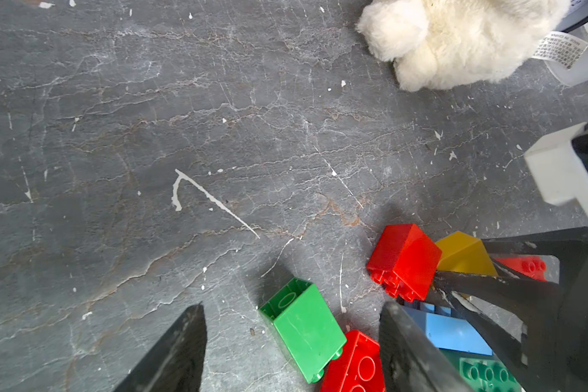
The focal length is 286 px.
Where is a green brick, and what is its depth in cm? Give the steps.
Pixel: (305, 329)
Edges: (282, 343), (331, 313)
Apparent size = sqrt((331 - 282)**2 + (343 - 313)**2) = 57 px
Actual size ~ 3.3 cm
Distance from the camera = focal length * actual size / apparent size = 286 * 3.3 / 57 = 16.6 cm
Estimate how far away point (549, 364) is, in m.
0.149
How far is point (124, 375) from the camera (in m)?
0.155
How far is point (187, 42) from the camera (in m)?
0.211
